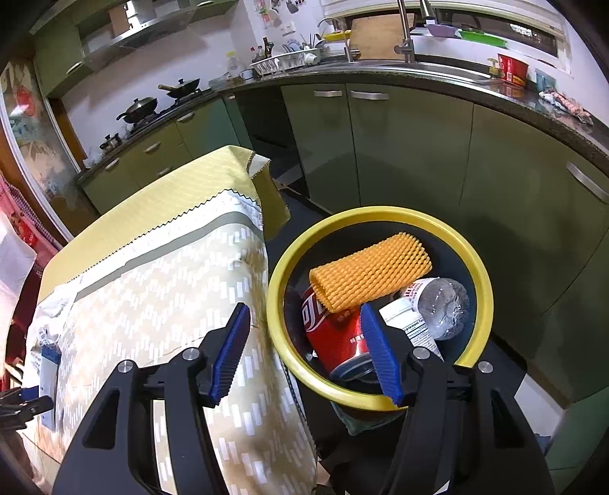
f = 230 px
please estimate depth for pixel (408,79)
I need it in m. Round it.
Estimated at 0.41 m.
please estimate depth for the yellow-rimmed bin at pixel (483,289)
I need it in m. Round it.
Estimated at 0.18 m.
please estimate depth for the red can at pixel (338,335)
I need it in m. Round it.
Estimated at 0.22 m.
please estimate depth for pixel (149,272)
I need it in m. Round it.
Estimated at 0.23 m.
please estimate depth for pixel (321,363)
I need it in m. Round it.
Estimated at 0.23 m.
please estimate depth for pixel (274,176)
I need it in m. Round it.
Estimated at 1.55 m.
Given 0.1 m, is pixel (191,311) nearer the camera than that?
no
